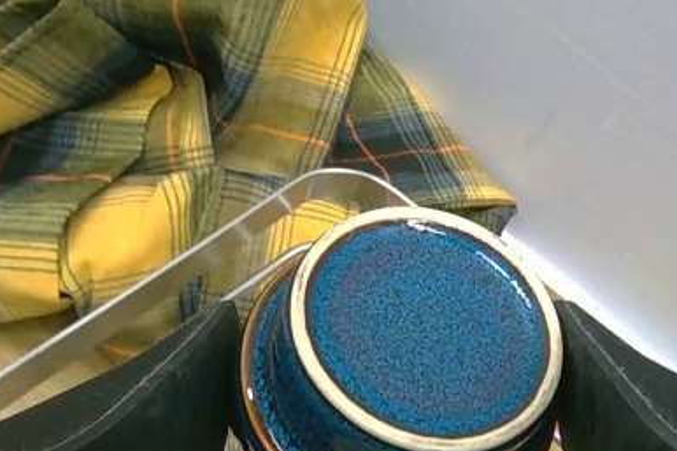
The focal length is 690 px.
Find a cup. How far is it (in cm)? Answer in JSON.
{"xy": [400, 365], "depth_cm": 10.9}
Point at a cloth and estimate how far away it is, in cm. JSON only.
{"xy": [104, 58], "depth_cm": 27.1}
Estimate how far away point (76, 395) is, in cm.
9.5
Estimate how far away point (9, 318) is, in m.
0.252
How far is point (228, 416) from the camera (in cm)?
13.1
